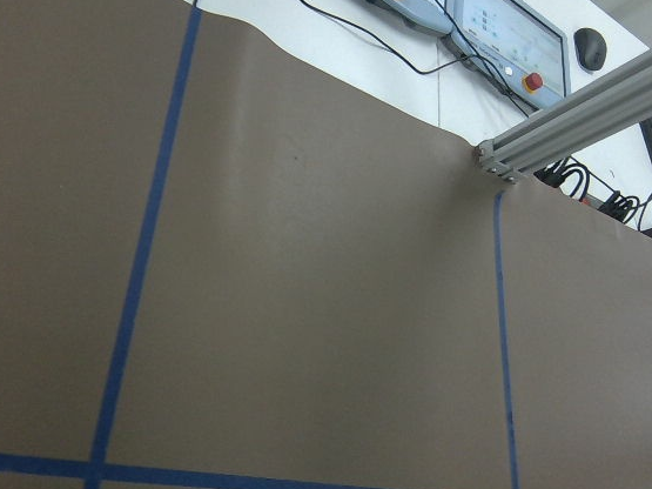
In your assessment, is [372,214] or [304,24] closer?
[372,214]

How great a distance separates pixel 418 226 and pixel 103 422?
35.9cm

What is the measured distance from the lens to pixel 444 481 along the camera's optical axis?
0.50 metres

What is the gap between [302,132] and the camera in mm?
534

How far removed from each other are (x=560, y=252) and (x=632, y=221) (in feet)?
1.48

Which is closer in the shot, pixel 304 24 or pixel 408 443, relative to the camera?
pixel 408 443

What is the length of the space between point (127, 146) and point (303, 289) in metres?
0.19

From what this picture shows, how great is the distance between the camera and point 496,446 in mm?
552

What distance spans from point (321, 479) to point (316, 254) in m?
0.19

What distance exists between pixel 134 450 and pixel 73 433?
0.136 ft

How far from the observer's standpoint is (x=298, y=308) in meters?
0.47

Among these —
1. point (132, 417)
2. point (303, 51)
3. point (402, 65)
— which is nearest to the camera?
point (132, 417)

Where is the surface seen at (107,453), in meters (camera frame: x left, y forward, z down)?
(0.144, 0.360, 0.137)

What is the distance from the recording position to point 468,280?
603mm

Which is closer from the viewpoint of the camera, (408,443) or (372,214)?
(408,443)

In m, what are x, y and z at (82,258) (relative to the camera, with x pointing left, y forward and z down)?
(0.173, 0.388, 0.010)

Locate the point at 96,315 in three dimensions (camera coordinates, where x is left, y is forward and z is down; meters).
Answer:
(0.160, 0.381, 0.050)

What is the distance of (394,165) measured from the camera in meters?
0.59

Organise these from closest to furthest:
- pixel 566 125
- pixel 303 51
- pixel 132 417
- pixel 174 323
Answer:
pixel 132 417
pixel 174 323
pixel 566 125
pixel 303 51

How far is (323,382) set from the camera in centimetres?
46.5

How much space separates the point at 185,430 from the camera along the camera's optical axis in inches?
15.41

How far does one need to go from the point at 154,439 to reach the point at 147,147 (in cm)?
22.3

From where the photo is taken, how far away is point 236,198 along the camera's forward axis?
1.547 ft
